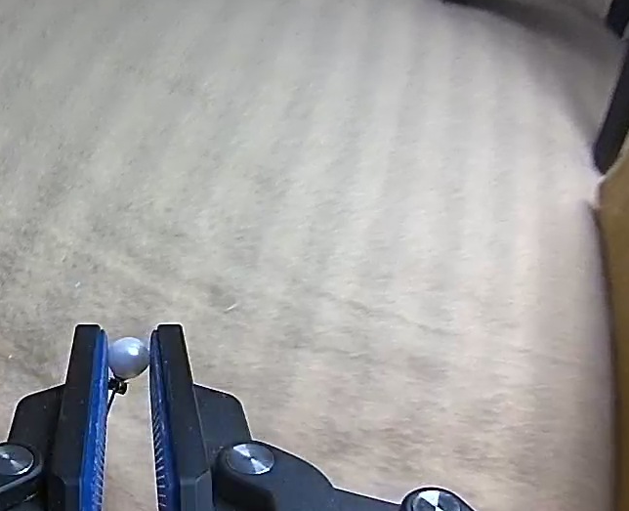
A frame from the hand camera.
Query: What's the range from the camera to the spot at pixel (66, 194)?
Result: 7.0 inches
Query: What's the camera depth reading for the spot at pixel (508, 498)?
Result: 6.4 inches
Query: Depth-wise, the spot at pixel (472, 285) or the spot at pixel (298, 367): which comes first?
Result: the spot at pixel (298, 367)
